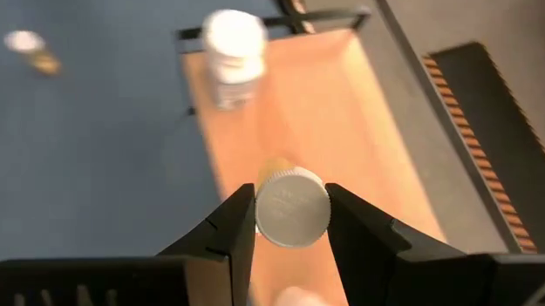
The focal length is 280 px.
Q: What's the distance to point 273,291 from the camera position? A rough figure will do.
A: 9 inches
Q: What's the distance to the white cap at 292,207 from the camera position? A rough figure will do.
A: 4 inches
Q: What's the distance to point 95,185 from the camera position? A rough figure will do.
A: 14 inches
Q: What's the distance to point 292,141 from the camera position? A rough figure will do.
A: 11 inches
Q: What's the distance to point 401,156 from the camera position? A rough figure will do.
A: 12 inches
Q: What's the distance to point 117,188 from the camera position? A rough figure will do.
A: 14 inches
